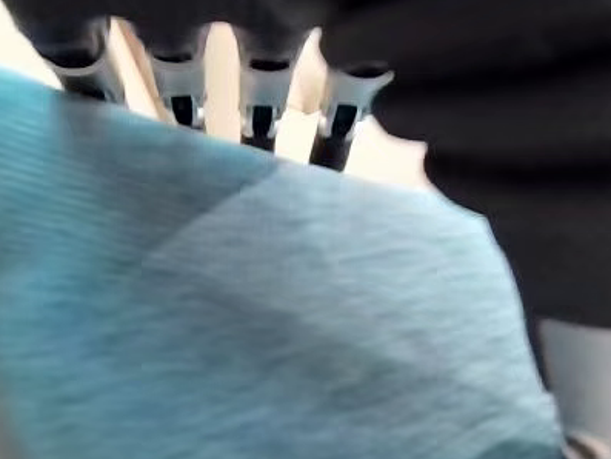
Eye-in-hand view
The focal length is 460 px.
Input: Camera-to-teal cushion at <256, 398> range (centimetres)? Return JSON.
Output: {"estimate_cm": 8.7}
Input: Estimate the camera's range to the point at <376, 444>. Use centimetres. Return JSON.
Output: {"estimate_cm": 8.5}
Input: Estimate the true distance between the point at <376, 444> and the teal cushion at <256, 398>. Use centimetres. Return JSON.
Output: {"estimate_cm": 2.4}
